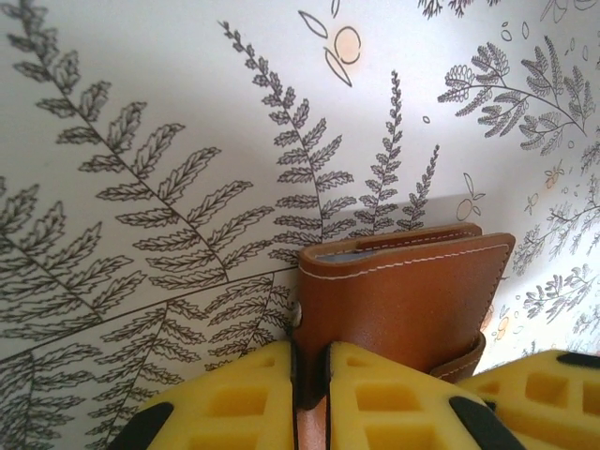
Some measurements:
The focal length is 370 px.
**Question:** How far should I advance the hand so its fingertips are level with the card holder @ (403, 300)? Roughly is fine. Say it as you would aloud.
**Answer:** Eight millimetres

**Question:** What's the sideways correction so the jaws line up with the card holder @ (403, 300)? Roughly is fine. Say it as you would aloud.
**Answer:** Right by twenty-four millimetres

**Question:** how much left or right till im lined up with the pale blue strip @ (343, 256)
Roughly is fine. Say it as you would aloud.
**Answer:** Right by eight millimetres

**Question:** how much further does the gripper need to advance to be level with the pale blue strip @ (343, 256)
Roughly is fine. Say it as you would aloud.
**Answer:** Seven millimetres

